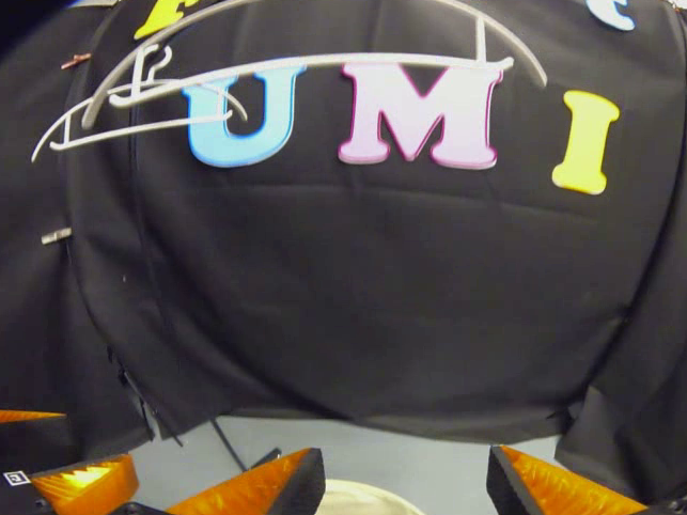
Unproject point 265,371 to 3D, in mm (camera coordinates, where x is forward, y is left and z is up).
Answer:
(976, 250, -383)

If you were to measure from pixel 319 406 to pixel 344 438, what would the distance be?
163 millimetres

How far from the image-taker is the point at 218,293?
0.888 m

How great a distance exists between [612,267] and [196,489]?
5.047 ft

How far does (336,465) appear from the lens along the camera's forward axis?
0.919m

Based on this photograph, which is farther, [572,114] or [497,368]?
[497,368]

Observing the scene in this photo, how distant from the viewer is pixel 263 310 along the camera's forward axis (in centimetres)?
89.5

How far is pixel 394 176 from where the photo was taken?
2.398 feet

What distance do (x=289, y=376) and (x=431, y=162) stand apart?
783 millimetres

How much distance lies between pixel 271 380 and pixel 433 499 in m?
0.676

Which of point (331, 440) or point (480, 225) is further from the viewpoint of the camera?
point (331, 440)

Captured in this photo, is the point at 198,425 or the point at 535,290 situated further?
the point at 198,425

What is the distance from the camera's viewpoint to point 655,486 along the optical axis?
47.3 centimetres

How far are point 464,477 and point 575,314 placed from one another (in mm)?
706

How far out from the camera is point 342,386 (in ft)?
3.187

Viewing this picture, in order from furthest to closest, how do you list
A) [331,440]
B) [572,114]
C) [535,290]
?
[331,440] > [535,290] > [572,114]

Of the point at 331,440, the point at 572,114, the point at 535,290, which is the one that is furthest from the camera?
the point at 331,440

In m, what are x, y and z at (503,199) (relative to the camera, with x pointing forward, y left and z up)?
(0.716, -0.359, 0.164)

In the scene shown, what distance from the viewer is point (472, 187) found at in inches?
28.22

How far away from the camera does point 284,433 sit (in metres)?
1.037

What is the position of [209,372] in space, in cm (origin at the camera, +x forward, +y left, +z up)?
(100.9, 45.5, -40.3)

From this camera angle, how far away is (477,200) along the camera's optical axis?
725mm

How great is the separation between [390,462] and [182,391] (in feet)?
2.521
